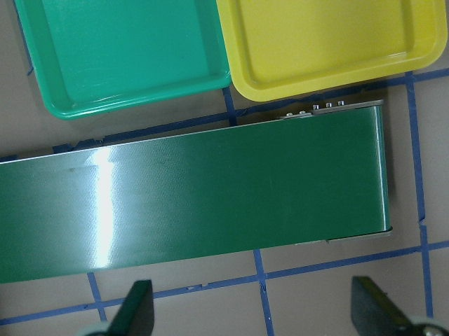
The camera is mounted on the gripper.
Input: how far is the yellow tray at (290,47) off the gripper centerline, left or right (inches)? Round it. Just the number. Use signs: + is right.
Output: 3
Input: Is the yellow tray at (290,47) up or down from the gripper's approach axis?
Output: up
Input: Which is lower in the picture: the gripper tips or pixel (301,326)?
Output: pixel (301,326)
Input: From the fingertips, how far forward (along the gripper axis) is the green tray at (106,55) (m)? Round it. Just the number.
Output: 0.28
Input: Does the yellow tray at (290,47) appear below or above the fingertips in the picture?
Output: above
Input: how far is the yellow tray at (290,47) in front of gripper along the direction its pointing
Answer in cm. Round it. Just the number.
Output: 28
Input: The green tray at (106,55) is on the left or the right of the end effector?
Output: left
